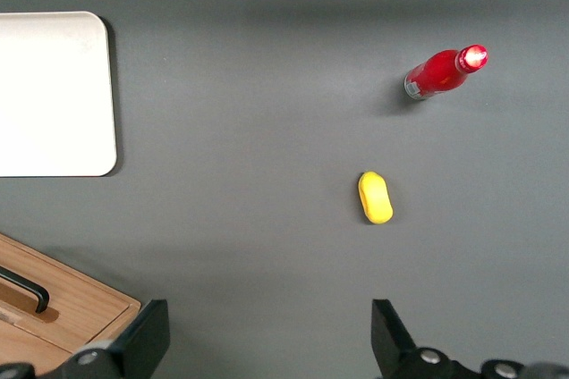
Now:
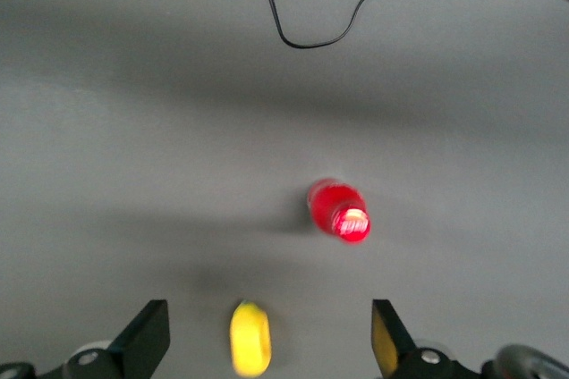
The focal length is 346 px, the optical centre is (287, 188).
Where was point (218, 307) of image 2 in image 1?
[345, 180]
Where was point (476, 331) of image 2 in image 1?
[548, 172]
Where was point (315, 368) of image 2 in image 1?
[424, 219]
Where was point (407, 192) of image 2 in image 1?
[482, 69]
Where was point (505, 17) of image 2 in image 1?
out of view
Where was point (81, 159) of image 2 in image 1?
[227, 80]
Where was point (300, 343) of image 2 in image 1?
[410, 200]
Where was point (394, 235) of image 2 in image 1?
[474, 105]
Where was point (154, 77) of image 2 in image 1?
[275, 7]
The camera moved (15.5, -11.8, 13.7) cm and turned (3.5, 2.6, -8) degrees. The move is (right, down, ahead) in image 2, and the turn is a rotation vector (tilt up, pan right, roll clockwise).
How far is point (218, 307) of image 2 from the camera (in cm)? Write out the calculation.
In image 1: (345, 180)
Lens distortion: small
Without the rotation = (345, 180) rotated by (-3.5, -2.6, 8) degrees = (328, 208)
Disparity in x = 328 − 218 = 110 px
Pixels from centre = 328 − 287 = 41 px
Depth = (focal length × move right − pixels from centre × move ahead) ÷ disparity = (346 × 15.5 − 41 × 13.7) ÷ 110 = (5363 − 561.7) ÷ 110 = 4801.3 ÷ 110 = 43.6 cm
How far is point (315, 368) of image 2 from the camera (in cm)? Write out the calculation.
In image 1: (424, 219)
Lens distortion: small
Without the rotation = (424, 219) rotated by (-3.5, -2.6, 8) degrees = (400, 257)
Disparity in y = 257 − 368 = -111 px
Pixels from centre = 257 − 188 = 69 px
Depth = (focal length × move down − pixels from centre × move ahead) ÷ disparity = (346 × (-11.8) − 69 × 13.7) ÷ (-111) = (-4082.8 − 945.3) ÷ (-111) = -5028.1 ÷ (-111) = 45.3 cm
